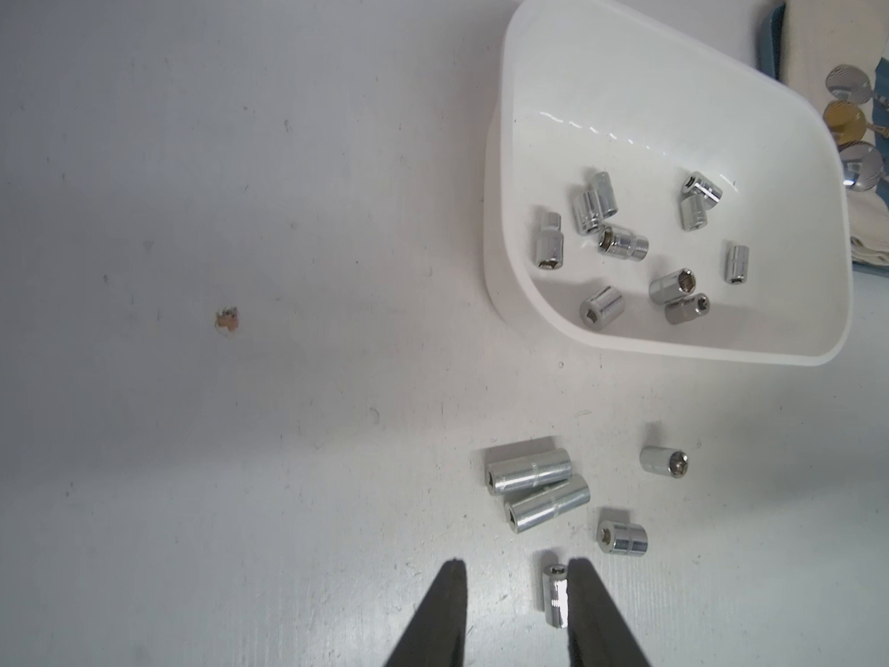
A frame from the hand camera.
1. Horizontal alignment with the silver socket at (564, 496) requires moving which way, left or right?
right
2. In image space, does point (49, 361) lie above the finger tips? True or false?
True
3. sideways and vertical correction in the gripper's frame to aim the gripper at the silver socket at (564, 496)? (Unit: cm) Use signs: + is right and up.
4.2, -7.7
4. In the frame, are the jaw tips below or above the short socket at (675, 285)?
Below
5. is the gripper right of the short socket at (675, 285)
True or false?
False
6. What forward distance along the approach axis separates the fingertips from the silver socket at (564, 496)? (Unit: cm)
9.3
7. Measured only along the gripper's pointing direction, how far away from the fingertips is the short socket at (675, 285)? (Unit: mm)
185
